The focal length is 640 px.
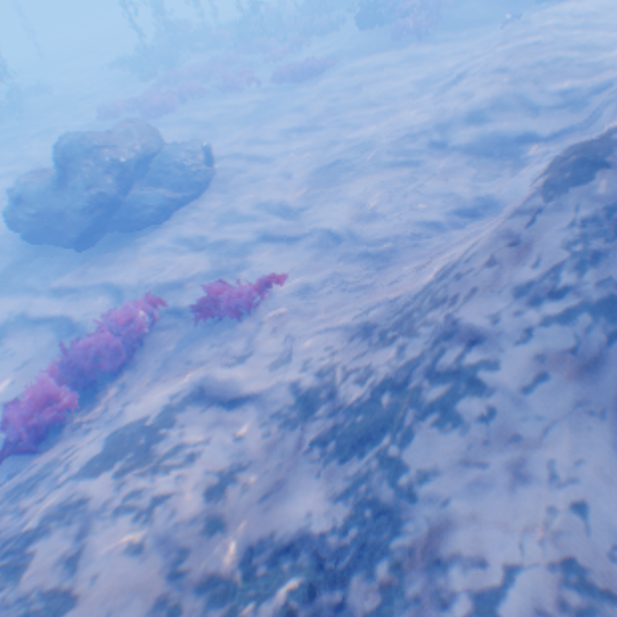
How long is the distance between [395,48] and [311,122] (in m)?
6.40

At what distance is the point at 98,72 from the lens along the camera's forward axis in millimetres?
37677

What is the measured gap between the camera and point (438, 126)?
1301 centimetres

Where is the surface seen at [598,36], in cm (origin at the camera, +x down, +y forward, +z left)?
(-635, 1364, -677)

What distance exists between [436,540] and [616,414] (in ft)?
4.68

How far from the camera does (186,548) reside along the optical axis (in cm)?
557

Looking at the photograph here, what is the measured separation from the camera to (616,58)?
38.9 feet

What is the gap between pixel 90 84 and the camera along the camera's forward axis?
3495 cm

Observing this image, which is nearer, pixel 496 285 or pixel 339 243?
pixel 496 285

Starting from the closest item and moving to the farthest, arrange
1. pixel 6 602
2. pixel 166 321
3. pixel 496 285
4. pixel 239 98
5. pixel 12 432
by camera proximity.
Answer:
1. pixel 496 285
2. pixel 6 602
3. pixel 12 432
4. pixel 166 321
5. pixel 239 98

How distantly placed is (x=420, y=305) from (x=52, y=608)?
3864 millimetres

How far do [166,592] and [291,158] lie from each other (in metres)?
12.5

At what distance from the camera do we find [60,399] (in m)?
10.0

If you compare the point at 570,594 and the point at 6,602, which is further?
the point at 6,602

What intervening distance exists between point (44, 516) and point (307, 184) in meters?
9.07

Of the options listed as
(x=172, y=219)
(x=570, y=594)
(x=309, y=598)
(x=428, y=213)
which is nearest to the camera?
(x=570, y=594)

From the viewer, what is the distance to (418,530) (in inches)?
174

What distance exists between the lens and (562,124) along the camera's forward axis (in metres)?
10.7

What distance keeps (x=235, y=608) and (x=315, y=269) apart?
6.43 m

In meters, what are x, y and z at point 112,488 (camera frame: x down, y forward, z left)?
(1.68, 6.65, 1.87)

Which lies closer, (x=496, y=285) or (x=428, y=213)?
(x=496, y=285)

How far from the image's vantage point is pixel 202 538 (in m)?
5.60

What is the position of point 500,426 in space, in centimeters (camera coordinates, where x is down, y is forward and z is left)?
(79, 449, -135)
